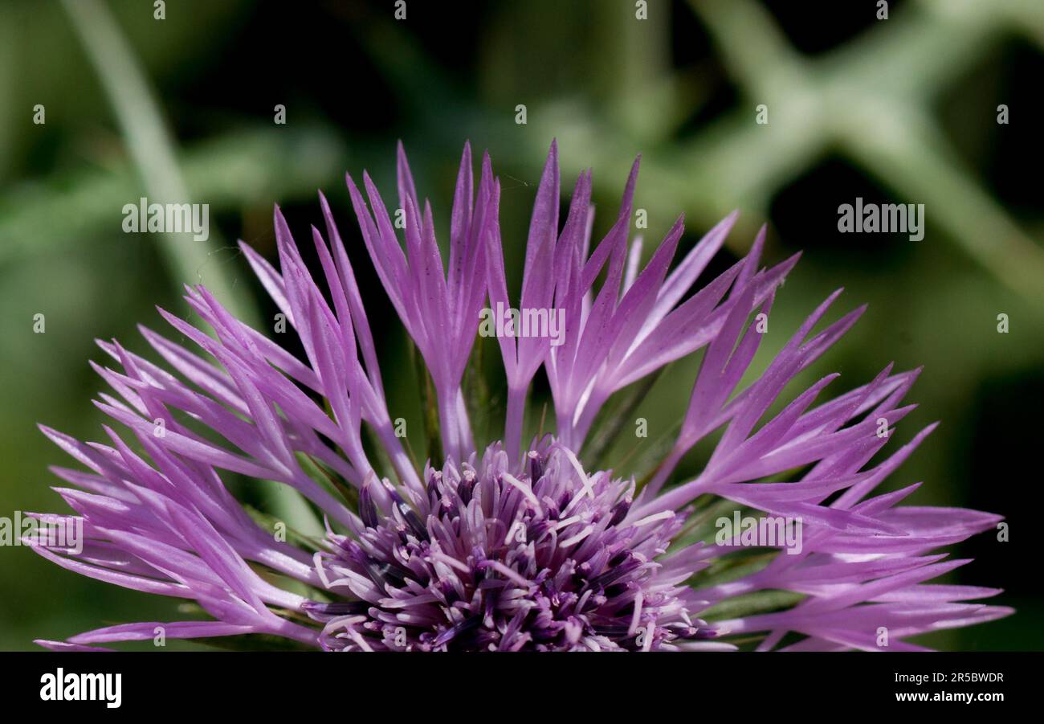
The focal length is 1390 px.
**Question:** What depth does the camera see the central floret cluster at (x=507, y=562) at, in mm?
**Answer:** Around 70 mm.

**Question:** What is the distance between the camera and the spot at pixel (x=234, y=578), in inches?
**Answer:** Around 2.6 in.

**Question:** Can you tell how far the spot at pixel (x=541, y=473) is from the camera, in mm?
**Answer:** Around 73 mm.

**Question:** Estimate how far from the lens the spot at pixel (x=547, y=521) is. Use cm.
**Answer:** Around 7.1 cm.

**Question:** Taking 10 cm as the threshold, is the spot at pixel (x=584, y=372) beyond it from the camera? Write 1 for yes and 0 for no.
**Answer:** 0

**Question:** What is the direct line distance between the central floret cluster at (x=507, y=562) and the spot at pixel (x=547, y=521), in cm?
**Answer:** Around 0.3 cm.

